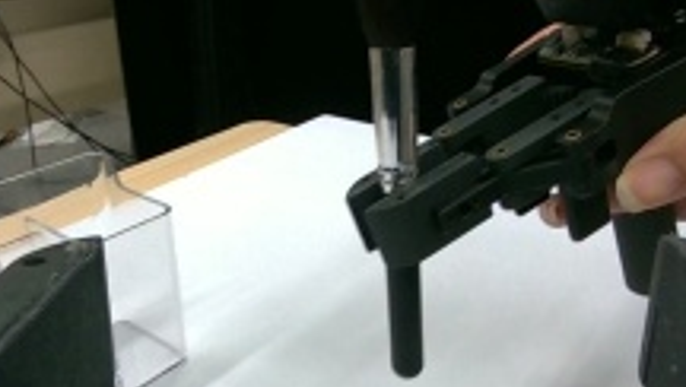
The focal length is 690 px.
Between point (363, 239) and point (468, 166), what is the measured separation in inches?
1.64

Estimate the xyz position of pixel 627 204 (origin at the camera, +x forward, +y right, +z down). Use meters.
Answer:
(0.221, 0.090, 0.004)

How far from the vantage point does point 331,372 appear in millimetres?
344

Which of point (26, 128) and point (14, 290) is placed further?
point (26, 128)

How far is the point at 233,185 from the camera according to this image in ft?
1.853

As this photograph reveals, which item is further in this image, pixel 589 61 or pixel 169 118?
pixel 169 118

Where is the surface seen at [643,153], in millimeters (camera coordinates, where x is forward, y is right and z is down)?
(222, 95, -12)

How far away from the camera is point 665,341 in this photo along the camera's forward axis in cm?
9.7

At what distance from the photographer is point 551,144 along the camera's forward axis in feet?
0.727

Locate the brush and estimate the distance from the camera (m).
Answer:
(385,96), 0.210 m

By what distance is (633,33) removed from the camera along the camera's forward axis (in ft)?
0.771

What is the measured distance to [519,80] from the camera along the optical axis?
0.264 m

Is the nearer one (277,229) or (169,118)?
(277,229)

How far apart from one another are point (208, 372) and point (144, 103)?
1.380 metres

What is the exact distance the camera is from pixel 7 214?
1.034 feet

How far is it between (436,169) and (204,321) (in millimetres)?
209

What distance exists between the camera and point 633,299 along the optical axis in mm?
408

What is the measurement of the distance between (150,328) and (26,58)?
1626 mm
